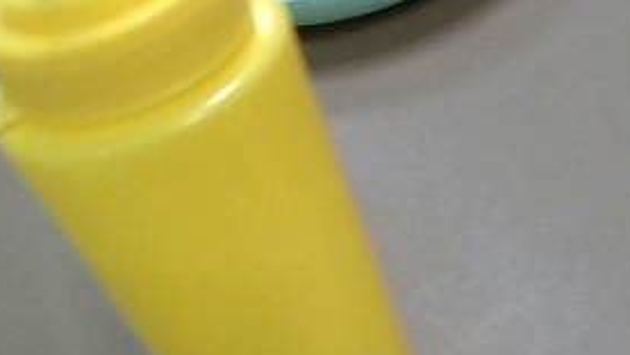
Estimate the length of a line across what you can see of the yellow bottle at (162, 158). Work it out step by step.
Real size ≈ 4.4 cm
Edges: (65, 229), (301, 59)
Apparent size = sqrt((301 - 65)^2 + (229 - 59)^2) = 291 px
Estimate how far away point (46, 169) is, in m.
0.123
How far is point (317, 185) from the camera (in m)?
0.144
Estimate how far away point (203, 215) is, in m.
0.129
